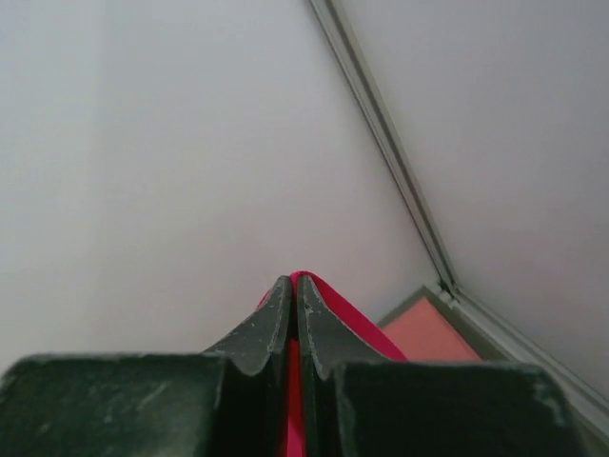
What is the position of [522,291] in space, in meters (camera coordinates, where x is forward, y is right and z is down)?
(0.555, 0.328, 0.090)

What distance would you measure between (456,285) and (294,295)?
2.459 feet

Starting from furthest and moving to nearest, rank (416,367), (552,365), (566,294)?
(552,365), (566,294), (416,367)

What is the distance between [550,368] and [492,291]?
0.480ft

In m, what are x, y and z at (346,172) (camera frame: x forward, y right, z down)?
(0.602, 0.068, -0.095)

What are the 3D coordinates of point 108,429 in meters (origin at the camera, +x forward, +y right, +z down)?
(0.030, -0.016, 0.016)

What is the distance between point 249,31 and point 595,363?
631 millimetres

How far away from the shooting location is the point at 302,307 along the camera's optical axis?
109mm

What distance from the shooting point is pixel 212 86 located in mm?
465

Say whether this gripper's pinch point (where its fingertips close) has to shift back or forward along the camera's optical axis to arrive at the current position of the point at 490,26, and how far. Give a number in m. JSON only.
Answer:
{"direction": "forward", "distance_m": 0.150}

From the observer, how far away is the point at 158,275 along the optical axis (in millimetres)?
552

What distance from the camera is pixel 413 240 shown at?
733 millimetres

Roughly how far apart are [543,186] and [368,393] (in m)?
0.412

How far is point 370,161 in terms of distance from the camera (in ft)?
2.003

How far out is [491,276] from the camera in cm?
61.9

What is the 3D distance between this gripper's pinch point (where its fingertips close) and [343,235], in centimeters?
51.4

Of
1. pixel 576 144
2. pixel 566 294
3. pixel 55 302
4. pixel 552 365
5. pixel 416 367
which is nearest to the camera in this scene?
pixel 416 367

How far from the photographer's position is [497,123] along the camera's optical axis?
366mm

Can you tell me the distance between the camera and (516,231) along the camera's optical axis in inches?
18.22

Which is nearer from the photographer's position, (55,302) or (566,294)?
(566,294)

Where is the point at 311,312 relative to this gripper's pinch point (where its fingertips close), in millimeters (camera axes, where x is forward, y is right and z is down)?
(-46, 6, 2)

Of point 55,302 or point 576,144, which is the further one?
point 55,302

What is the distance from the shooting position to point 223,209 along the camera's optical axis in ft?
1.792

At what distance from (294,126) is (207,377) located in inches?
20.69

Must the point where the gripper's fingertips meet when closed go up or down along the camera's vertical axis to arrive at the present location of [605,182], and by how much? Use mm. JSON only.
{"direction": "up", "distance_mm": 60}

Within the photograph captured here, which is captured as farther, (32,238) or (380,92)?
(380,92)

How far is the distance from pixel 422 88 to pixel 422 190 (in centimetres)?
23.2
